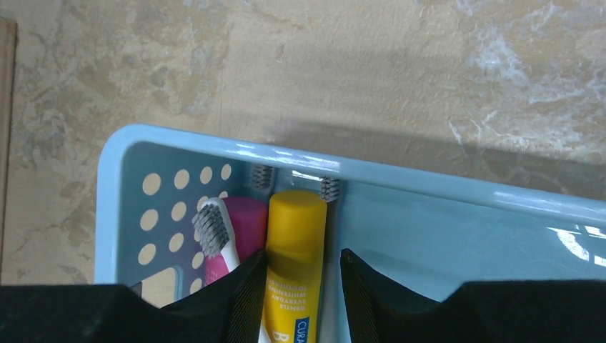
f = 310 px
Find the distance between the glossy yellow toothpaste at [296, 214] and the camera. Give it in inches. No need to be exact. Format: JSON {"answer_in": 5}
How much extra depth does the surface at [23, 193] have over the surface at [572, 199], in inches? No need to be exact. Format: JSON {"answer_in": 7}
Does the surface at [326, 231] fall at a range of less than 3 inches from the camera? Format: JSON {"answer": false}
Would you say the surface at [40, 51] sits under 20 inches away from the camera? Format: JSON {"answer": true}
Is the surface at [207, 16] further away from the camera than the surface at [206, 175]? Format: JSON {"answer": true}
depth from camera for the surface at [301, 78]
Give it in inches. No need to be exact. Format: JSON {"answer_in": 7}
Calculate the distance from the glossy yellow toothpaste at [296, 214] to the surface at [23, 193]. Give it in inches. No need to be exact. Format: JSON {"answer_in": 10}
